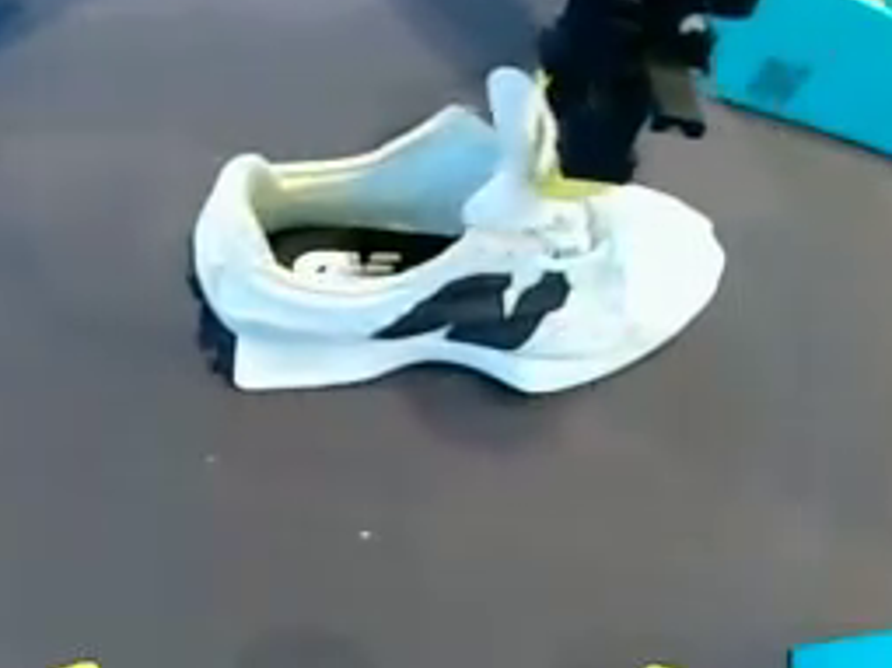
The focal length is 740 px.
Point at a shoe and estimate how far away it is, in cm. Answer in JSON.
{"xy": [501, 232], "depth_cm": 32.2}
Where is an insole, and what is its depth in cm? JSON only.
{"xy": [306, 250], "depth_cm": 36.7}
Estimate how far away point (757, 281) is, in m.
0.440
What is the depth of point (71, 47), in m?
0.468
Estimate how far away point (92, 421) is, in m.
0.374
